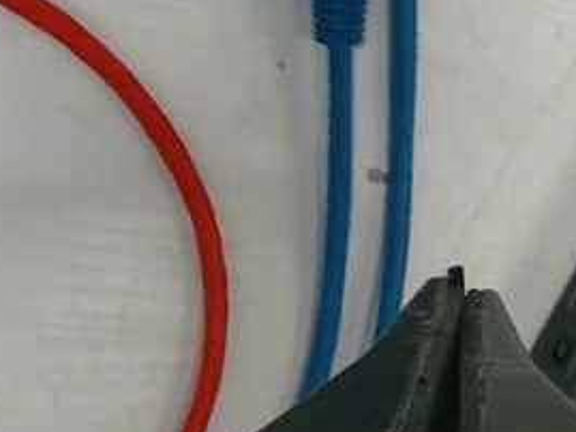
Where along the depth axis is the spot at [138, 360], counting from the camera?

23.2 centimetres

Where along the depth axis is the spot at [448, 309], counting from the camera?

13.0 centimetres

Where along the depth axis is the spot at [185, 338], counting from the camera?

23.3 centimetres

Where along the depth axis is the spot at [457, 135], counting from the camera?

23.5 centimetres

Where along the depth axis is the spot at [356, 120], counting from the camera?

22.8 centimetres

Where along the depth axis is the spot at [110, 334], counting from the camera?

22.9 centimetres

